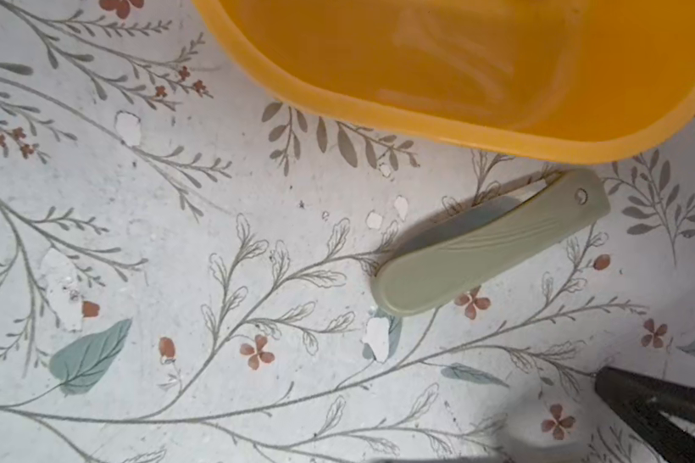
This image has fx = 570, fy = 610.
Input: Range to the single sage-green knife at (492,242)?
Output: 0.220 m, roughly.
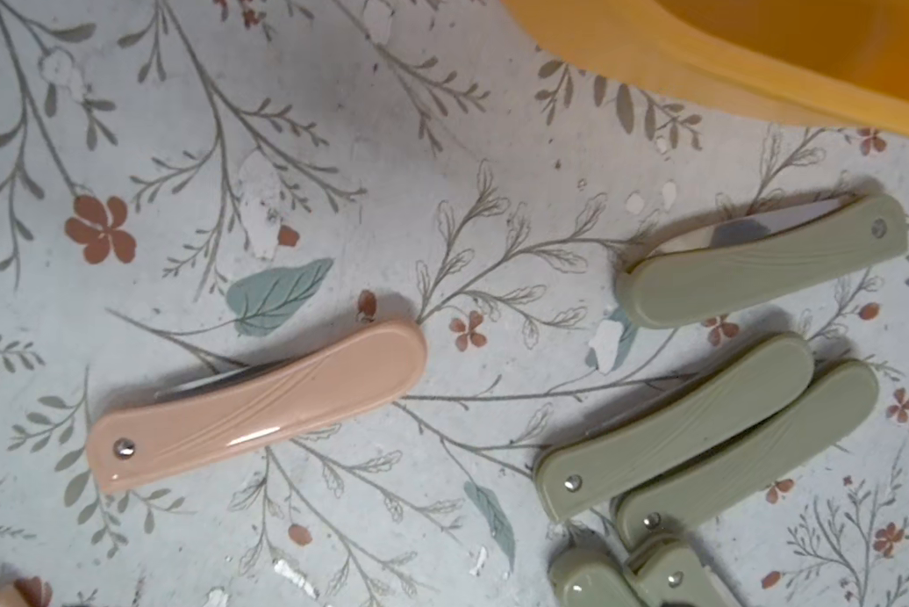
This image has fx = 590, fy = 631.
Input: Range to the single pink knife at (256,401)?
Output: 0.170 m, roughly.
